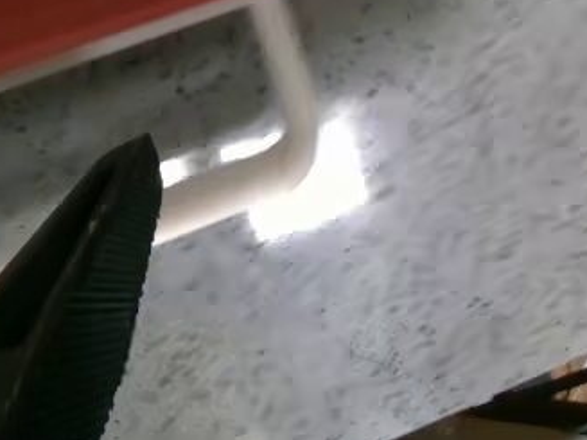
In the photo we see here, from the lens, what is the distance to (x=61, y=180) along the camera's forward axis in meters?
0.170

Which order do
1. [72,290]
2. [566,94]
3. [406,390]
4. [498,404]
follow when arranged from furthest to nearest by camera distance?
[498,404], [406,390], [566,94], [72,290]

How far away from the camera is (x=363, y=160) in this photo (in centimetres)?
18.5

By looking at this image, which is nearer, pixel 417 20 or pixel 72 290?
pixel 72 290

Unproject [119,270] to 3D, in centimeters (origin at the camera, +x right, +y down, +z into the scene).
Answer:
(-2.8, 0.8, 9.9)

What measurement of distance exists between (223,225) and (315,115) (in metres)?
0.059

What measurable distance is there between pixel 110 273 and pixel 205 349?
0.114 m

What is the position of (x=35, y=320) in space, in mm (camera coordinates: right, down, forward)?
(-35, 13, 82)

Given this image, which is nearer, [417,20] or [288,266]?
[417,20]

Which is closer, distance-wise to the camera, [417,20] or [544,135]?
[417,20]

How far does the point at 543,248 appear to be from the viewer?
21.4 cm

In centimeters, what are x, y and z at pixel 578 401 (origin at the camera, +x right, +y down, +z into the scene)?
(16.5, 10.5, 32.9)

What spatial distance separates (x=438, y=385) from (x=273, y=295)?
0.083 metres

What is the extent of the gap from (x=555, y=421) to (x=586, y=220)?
16.2 cm

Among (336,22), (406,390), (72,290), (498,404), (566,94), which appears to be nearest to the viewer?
(72,290)

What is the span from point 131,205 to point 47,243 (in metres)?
0.017

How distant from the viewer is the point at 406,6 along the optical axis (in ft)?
0.549

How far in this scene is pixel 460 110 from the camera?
184 mm

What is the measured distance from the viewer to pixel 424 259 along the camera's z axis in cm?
20.6

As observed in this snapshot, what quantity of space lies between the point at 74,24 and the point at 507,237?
0.518 feet

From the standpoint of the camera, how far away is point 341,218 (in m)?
0.192

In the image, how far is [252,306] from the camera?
0.200 meters

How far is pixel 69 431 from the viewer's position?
0.082 m
